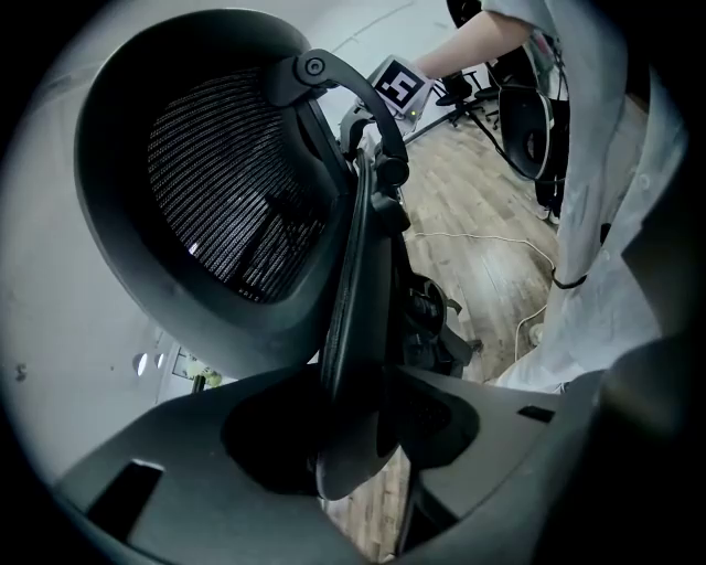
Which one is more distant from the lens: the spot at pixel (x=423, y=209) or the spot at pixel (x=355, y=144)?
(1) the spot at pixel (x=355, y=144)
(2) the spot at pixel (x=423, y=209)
2
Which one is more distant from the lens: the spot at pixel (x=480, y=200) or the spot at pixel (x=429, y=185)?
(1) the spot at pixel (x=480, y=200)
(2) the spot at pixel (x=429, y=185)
2
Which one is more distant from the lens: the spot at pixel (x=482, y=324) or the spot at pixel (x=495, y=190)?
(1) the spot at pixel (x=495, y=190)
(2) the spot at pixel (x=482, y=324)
1
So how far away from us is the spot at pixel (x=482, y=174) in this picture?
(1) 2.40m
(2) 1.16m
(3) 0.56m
2
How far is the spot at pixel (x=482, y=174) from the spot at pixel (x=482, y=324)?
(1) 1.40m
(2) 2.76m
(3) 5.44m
1
